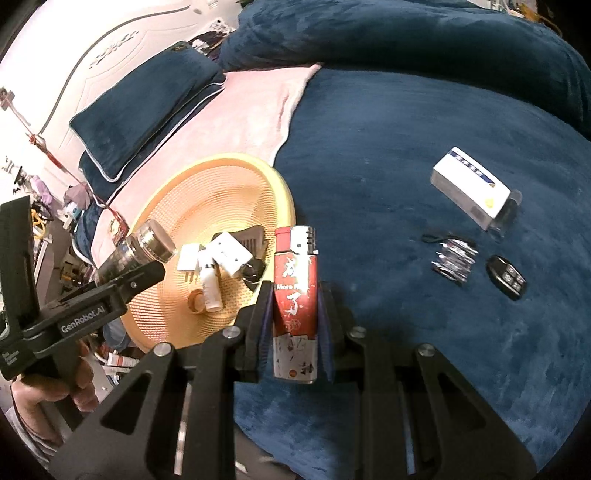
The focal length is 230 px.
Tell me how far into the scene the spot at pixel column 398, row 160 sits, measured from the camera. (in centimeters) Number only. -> 31.0
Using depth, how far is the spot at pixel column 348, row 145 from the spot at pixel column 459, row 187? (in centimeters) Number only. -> 20.2
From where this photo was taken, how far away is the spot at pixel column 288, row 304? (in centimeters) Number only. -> 10.8
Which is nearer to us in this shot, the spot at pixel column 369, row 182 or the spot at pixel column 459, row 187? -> spot at pixel column 459, row 187
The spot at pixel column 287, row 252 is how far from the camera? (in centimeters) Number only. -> 11.7
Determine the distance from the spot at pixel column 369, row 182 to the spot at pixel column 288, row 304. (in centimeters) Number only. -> 25.7
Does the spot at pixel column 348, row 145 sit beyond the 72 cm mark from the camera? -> No
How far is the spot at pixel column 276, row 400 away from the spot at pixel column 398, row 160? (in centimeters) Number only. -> 37.1
